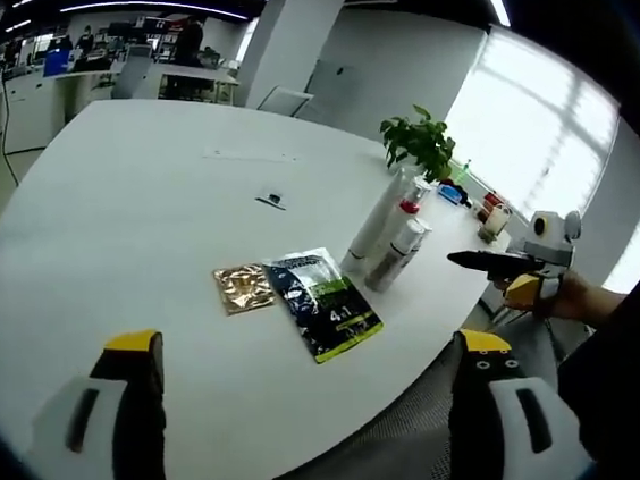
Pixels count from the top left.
Input: Q: distance between point x=259, y=296 and the table located at x=110, y=240?
a: 0.2 m b: 0.1 m
Output: a: 0.2 m
Input: Is point x=486, y=302 at a shallower depth than the table located at x=110, y=240?
a: No b: Yes
Output: a: No
Input: am i right that point x=489, y=279 is further from camera than point x=420, y=36
a: Yes b: No
Output: b: No
Input: How far is point x=259, y=296 from where the picture was taken?
a: 0.3 m b: 0.9 m c: 0.2 m d: 0.5 m
Output: a: 0.3 m
Input: Find the distance between point x=454, y=247 and the camera.
a: 0.7 m b: 1.7 m c: 1.1 m d: 2.8 m
Output: a: 0.7 m
Input: Quick one: depth of point x=410, y=90?
a: 2.3 m b: 1.2 m
Output: a: 2.3 m
Input: Give me the depth of point x=216, y=64.
a: 1.3 m b: 3.0 m c: 2.0 m
Output: b: 3.0 m
